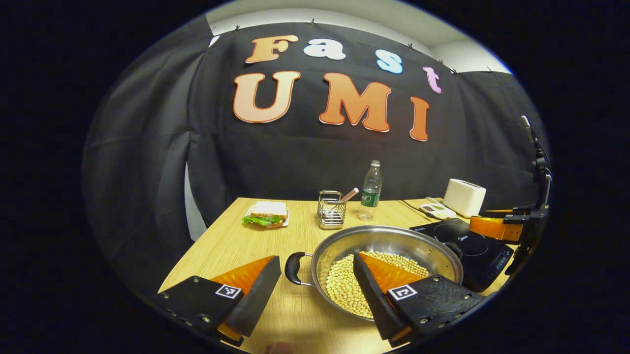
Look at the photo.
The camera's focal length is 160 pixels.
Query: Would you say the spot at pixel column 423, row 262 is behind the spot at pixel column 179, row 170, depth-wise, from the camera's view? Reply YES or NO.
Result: NO
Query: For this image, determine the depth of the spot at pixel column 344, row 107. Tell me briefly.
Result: Close to 65.8 centimeters.
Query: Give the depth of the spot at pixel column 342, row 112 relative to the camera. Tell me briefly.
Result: It's 66.4 centimeters away.
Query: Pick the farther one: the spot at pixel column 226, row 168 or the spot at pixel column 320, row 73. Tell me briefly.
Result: the spot at pixel column 226, row 168
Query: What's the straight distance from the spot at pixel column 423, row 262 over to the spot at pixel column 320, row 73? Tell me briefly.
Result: They're about 88.8 centimeters apart.
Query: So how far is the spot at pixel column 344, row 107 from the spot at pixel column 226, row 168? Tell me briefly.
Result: Around 66.9 centimeters.
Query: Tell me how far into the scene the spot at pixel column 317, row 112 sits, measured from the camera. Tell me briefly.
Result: Its depth is about 65.6 centimeters.
